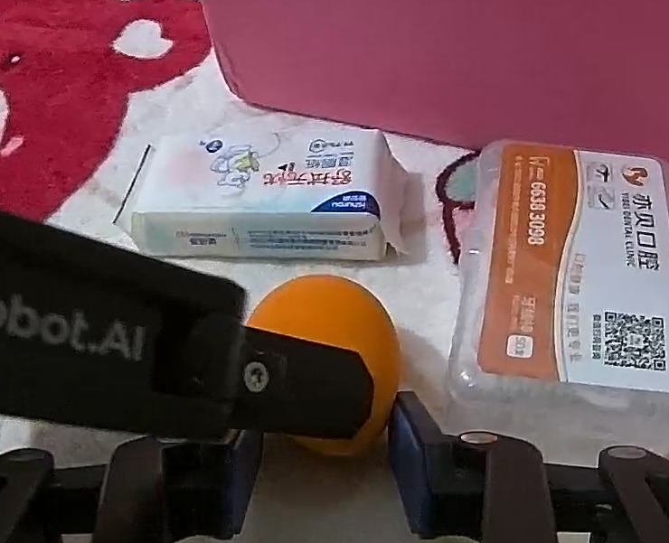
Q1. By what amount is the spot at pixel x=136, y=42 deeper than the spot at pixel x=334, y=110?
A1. 0.056 m

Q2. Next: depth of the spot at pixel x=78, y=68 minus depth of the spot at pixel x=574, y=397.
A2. 0.154 m

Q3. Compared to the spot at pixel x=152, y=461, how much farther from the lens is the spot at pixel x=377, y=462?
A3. 0.071 m

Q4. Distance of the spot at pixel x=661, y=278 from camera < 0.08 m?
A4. No

